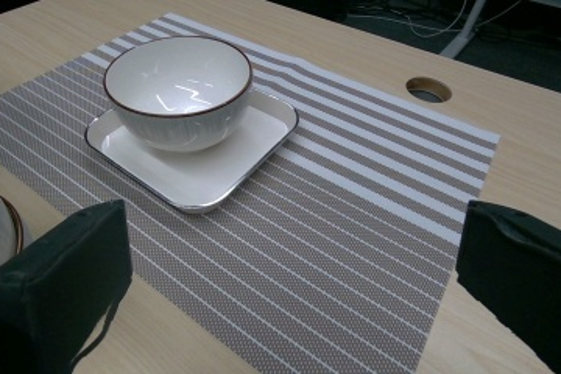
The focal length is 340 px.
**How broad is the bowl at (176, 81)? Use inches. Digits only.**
4.3

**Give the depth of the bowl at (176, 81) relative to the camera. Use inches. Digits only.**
12.1

